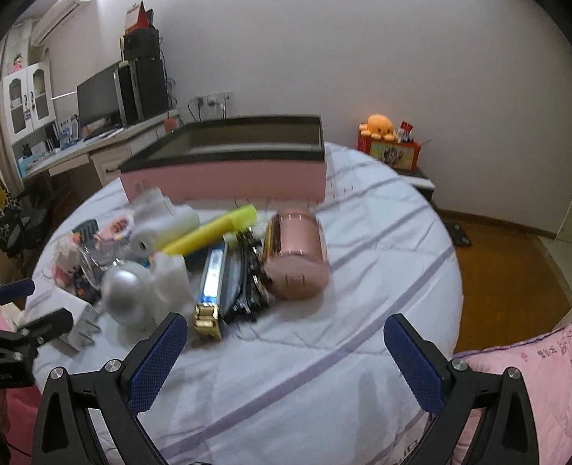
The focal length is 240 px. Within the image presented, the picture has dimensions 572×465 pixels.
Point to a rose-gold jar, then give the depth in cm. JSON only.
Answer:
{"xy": [296, 254], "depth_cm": 14.2}

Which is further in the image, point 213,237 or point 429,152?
point 429,152

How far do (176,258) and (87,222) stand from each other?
216mm

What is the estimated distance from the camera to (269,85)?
1.151 metres

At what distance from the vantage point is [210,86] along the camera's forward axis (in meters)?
1.161

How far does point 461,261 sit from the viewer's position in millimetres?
1142

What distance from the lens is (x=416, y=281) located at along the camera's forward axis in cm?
16.3

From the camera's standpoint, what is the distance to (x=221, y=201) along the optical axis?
0.272m

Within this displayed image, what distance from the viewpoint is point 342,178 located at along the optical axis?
0.309 m

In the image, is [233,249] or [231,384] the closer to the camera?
[231,384]

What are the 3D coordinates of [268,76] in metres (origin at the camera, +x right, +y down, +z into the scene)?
(-0.098, -0.881, 1.118)

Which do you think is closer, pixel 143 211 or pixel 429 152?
pixel 143 211

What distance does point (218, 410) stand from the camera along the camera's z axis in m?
0.093

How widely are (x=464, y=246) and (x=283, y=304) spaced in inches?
63.97

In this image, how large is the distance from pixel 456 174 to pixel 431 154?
0.902 ft

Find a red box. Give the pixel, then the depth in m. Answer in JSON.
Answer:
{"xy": [387, 144], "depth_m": 1.081}

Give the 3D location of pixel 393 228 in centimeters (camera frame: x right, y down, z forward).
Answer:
(10.8, -0.6, 21.9)

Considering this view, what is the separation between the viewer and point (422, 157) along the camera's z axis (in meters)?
1.291

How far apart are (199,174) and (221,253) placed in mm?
132
